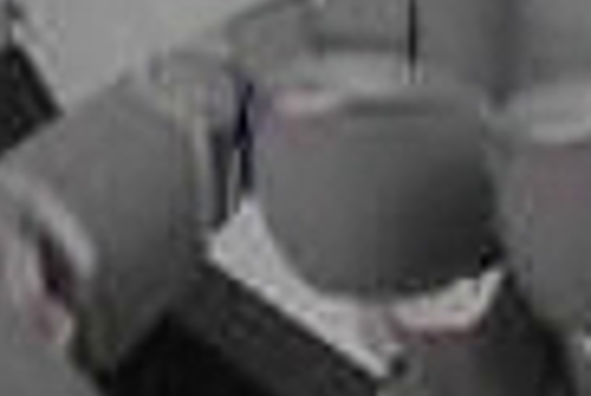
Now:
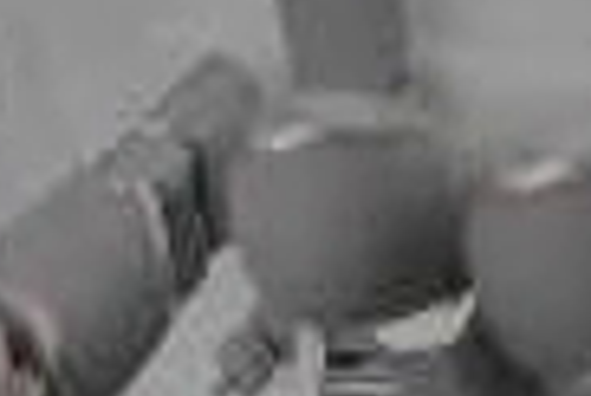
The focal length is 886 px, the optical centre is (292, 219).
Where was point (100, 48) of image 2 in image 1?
out of view
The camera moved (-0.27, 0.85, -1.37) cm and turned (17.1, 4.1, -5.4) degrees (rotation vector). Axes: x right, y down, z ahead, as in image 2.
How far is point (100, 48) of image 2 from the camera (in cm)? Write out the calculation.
Match in image 1: out of view, so can't triangulate
Depth by eye: about 20.3 cm
